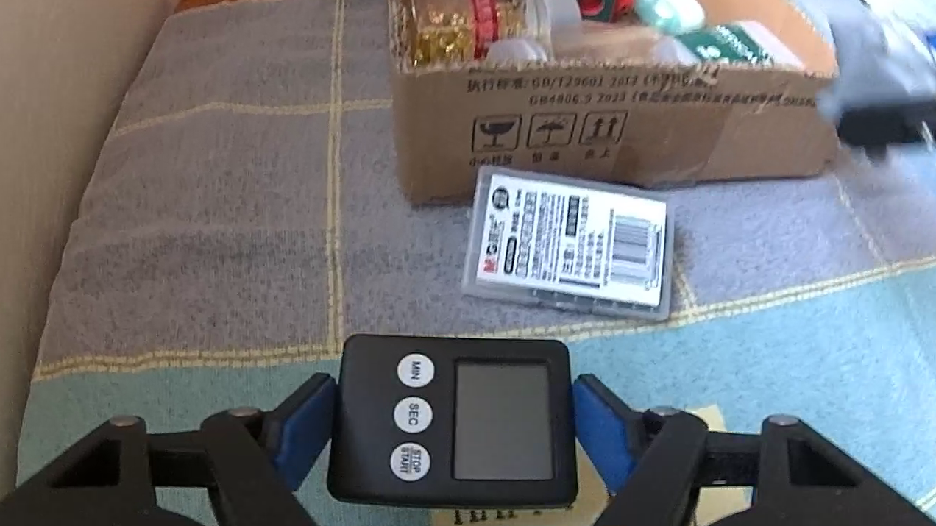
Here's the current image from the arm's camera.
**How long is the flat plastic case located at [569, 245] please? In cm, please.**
8.6 centimetres

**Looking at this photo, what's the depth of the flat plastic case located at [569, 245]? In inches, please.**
8.7 inches

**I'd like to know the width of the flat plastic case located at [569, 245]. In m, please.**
0.055 metres

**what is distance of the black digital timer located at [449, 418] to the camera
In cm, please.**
14.2 centimetres

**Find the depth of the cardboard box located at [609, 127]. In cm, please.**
22.8 centimetres

